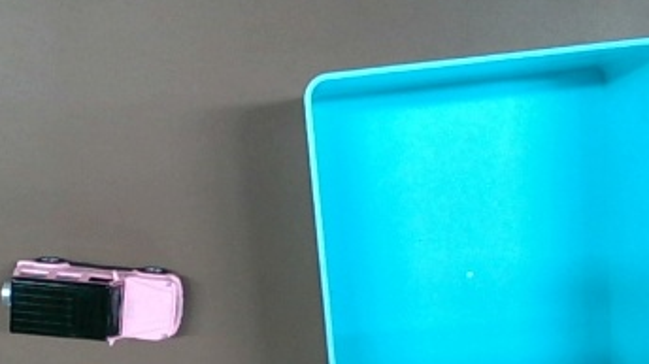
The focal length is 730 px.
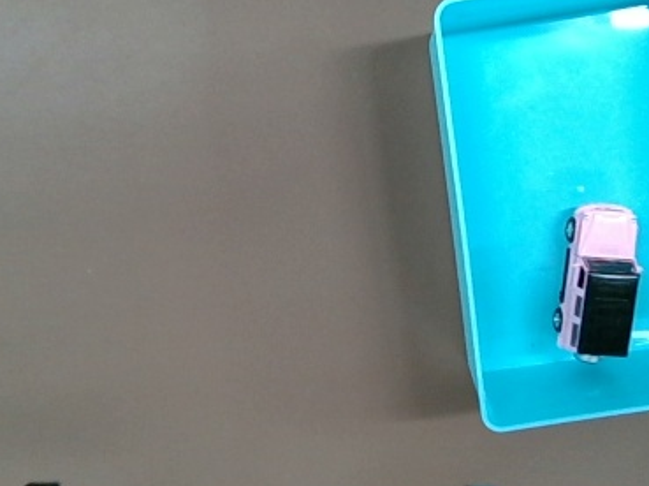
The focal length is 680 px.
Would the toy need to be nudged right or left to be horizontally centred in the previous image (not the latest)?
Right.
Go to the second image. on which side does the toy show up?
Right.
